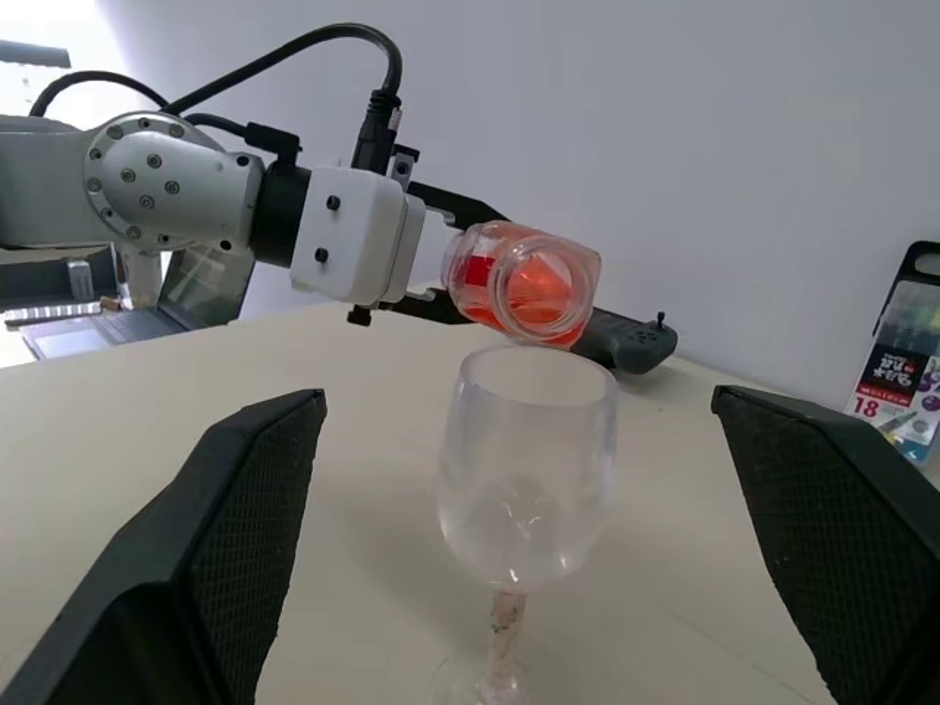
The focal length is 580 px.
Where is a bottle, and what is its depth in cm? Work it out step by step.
Pixel: (520, 279)
Opposite edges: (445, 258), (592, 303)
Size in the image = √((592 − 445)² + (303 − 258)²) = 154 px
True size ≈ 6.9 cm
Depth = focal length × true size ÷ size in the image = 580 × 6.9 ÷ 154 = 26.0 cm
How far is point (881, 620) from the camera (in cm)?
6.3
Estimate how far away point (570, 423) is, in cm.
20.3
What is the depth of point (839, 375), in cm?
59.6
